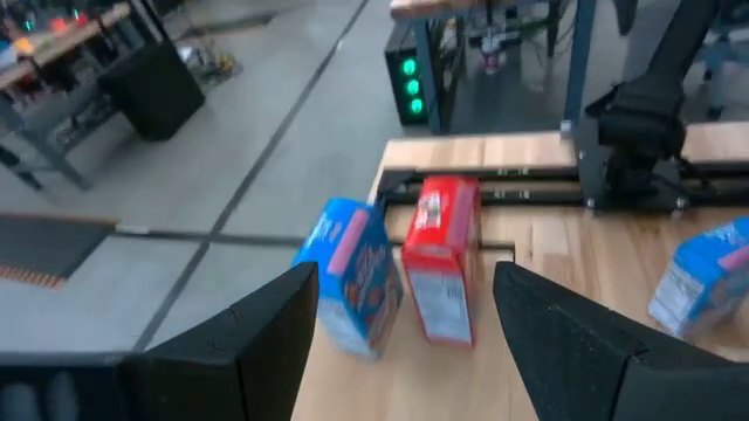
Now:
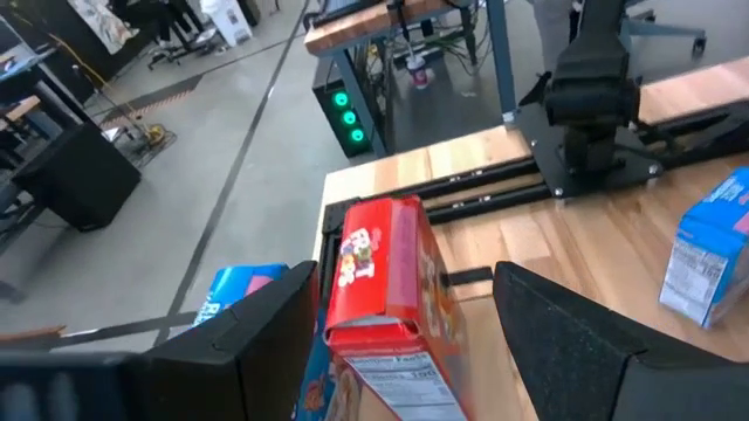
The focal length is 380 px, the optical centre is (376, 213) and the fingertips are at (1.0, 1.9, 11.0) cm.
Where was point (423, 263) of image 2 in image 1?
[469, 230]
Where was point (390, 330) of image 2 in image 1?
[445, 260]
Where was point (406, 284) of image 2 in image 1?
[462, 236]
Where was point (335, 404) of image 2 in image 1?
[383, 307]
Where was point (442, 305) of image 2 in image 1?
[477, 258]
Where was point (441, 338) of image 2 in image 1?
[471, 280]
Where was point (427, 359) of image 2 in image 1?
[461, 285]
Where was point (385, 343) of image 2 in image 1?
[437, 267]
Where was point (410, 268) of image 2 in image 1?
[462, 231]
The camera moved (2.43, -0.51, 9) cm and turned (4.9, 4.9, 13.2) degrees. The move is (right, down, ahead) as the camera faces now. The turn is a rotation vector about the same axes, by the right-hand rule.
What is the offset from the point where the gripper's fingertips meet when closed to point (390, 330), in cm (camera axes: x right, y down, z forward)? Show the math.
Same point in image 1: (445, 260)
Lens distortion: small
With the camera's turn undone = (445, 260) rotated by (-4.9, -4.9, -13.2) degrees = (425, 279)
Disparity in y = 279 − 330 = -51 px
Pixels from centre = 279 − 213 = 66 px
Depth = (focal length × move down − pixels from centre × move ahead) / disparity = (380 × (-0.51) − 66 × 9) / (-51) = (-193.8 − 594) / (-51) = -787.8 / (-51) = 15.4 cm
Right of the camera = (x − centre x) × depth / focal length = (390 − 376) × 15.4 / 380 = 0.6 cm
Down from the camera = (y − centre y) × depth / focal length = (330 − 213) × 15.4 / 380 = 4.7 cm
Offset = (right, down, depth) − fingertips = (0.6, 4.7, 15.4) − (1.0, 1.9, 11.0) = (-0.4, 2.8, 4.4) cm
Would the fingertips close on that exact spot? no
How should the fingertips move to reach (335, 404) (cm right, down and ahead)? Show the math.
Same point in image 1: (383, 307)
Lens distortion: small
With the camera's turn undone = (383, 307) rotated by (-4.9, -4.9, -13.2) degrees = (376, 342)
Disparity in y = 342 − 404 = -62 px
Pixels from centre = 342 − 213 = 129 px
Depth = (focal length × move down − pixels from centre × move ahead) / disparity = (380 × (-0.51) − 129 × 9) / (-62) = (-193.8 − 1161) / (-62) = -1354.8 / (-62) = 21.9 cm
Right of the camera = (x − centre x) × depth / focal length = (335 − 376) × 21.9 / 380 = -2.4 cm
Down from the camera = (y − centre y) × depth / focal length = (404 − 213) × 21.9 / 380 = 11.0 cm
Offset = (right, down, depth) − fingertips = (-2.4, 11.0, 21.9) − (1.0, 1.9, 11.0) = (-3.4, 9.1, 10.9) cm
Would the fingertips close on that exact spot? no
